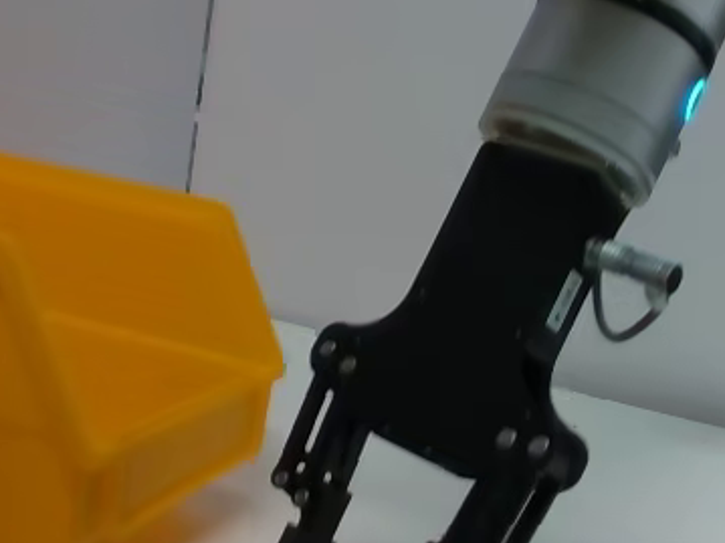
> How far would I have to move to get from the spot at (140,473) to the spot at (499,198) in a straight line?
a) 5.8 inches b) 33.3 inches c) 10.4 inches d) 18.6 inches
a) 5.8 inches
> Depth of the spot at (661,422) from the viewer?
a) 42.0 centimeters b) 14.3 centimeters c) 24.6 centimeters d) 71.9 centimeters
d) 71.9 centimeters
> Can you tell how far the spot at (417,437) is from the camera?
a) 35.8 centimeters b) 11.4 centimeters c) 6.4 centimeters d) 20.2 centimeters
a) 35.8 centimeters
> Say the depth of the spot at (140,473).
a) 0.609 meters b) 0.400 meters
b) 0.400 meters
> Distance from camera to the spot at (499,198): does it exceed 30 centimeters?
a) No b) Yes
b) Yes
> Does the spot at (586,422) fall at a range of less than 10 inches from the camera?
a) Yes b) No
b) No
